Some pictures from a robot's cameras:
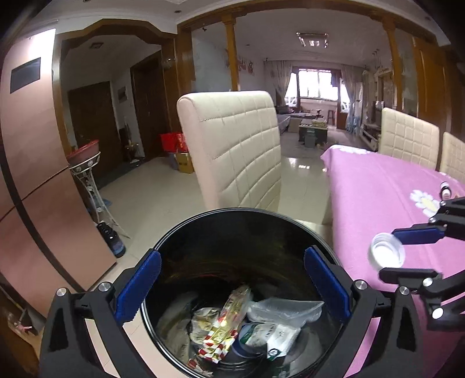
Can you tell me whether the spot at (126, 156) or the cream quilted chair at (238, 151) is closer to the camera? the cream quilted chair at (238, 151)
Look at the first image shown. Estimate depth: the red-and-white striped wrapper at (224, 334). 24.1 cm
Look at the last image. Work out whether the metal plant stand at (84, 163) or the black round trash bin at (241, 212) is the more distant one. the metal plant stand
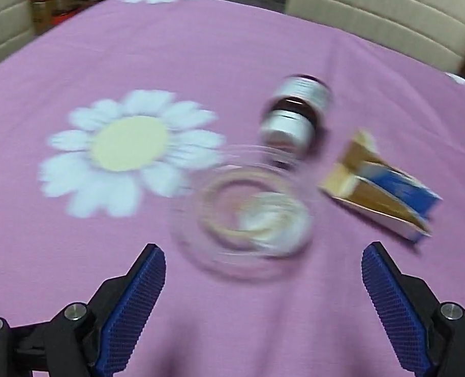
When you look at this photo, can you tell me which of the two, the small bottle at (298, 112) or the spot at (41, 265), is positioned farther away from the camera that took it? the small bottle at (298, 112)
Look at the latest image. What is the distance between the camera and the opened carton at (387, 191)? 20.3 cm
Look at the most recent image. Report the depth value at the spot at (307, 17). 57.0 cm
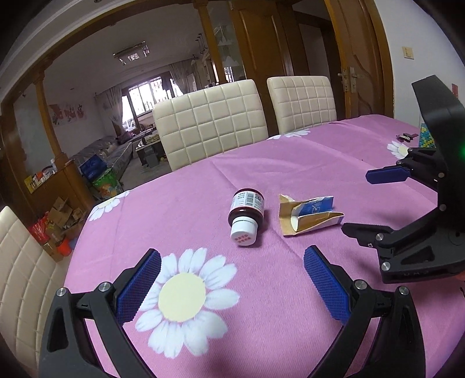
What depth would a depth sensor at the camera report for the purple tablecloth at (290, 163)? 36.7 cm
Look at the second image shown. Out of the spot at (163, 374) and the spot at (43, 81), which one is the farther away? the spot at (43, 81)
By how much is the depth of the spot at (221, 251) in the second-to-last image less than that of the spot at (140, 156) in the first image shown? 321.7 cm
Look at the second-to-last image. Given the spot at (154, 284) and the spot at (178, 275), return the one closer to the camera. the spot at (154, 284)
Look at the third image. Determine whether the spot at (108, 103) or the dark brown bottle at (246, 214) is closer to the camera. the dark brown bottle at (246, 214)
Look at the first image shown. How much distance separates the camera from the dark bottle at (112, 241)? 113.5 cm
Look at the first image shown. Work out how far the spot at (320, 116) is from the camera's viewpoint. 359.0 cm
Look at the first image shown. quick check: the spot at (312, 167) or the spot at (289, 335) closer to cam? the spot at (289, 335)
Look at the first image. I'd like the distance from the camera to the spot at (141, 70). 239.3 cm
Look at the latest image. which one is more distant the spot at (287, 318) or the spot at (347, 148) the spot at (347, 148)
